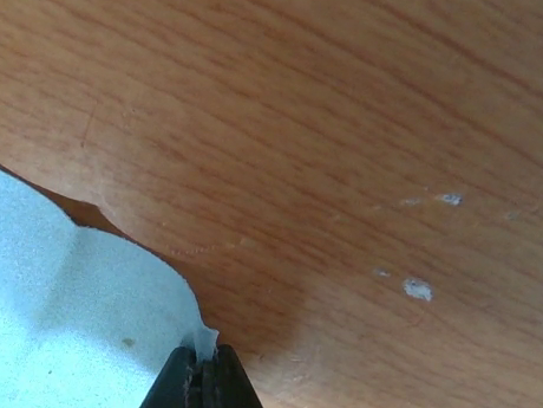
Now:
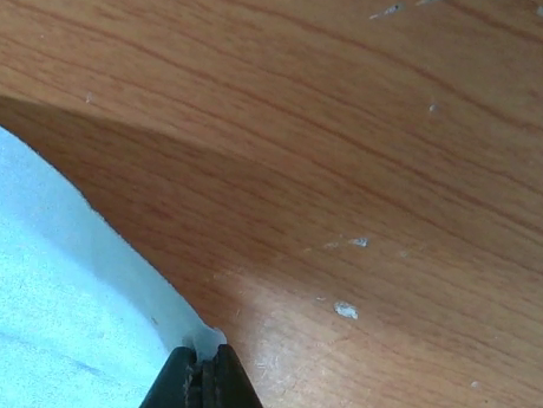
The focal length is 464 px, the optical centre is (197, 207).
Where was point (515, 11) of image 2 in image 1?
out of view
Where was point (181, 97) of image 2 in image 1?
out of view
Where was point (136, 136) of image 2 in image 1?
[136, 32]
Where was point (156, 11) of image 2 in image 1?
out of view
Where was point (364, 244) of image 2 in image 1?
[456, 201]
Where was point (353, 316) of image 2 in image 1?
[426, 297]
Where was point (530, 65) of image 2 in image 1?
out of view
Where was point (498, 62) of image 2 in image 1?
out of view
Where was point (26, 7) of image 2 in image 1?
out of view
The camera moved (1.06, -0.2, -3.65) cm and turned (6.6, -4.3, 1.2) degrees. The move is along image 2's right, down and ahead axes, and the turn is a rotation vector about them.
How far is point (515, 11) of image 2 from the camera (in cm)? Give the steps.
In image 1: out of view, so can't triangulate
Depth by eye ≈ 9.6 cm
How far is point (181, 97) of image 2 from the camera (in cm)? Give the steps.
In image 1: out of view, so can't triangulate
Depth by eye ≈ 11.2 cm
